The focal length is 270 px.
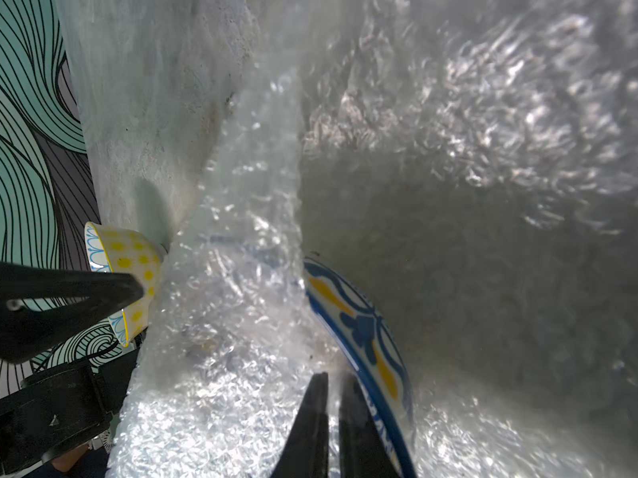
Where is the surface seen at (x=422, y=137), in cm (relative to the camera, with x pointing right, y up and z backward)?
(3.6, 3.3, -9.1)

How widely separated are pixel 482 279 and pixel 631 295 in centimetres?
3.3

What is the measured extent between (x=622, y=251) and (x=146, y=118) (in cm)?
32.3

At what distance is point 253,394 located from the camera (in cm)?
13.1

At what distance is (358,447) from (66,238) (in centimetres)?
67.7

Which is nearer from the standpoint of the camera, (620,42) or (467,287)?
(620,42)

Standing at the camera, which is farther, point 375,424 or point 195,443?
point 195,443

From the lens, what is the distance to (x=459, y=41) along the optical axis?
0.259ft

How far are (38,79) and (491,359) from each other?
678 millimetres

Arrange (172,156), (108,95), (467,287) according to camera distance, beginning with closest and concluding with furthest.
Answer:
(467,287) → (172,156) → (108,95)

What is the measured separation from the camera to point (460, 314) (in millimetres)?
96

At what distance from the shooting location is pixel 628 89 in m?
0.059

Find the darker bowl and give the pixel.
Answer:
(357, 327)

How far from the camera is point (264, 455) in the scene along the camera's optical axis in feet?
0.412

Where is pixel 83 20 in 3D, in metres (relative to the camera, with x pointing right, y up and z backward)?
(-0.284, 0.246, -0.330)

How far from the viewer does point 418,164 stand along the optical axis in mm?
94

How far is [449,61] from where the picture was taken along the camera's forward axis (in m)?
0.082

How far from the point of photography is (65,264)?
536mm
